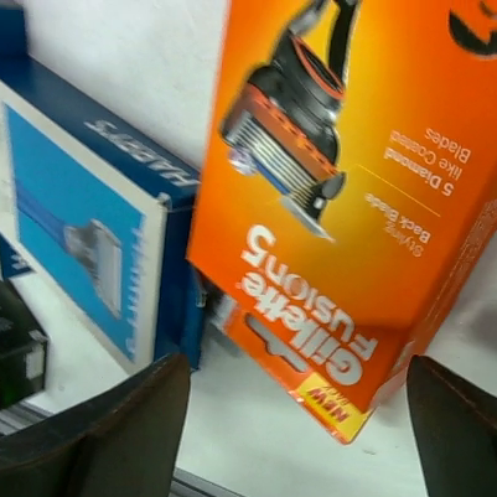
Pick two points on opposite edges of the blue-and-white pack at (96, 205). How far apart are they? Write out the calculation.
True size ≈ 14.0 cm
Edges: (82, 94), (115, 356)
Size in pixels = √((115 - 82)² + (356 - 94)²) = 264 px
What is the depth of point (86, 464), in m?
0.081
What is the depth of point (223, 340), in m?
0.250
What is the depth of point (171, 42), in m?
0.205
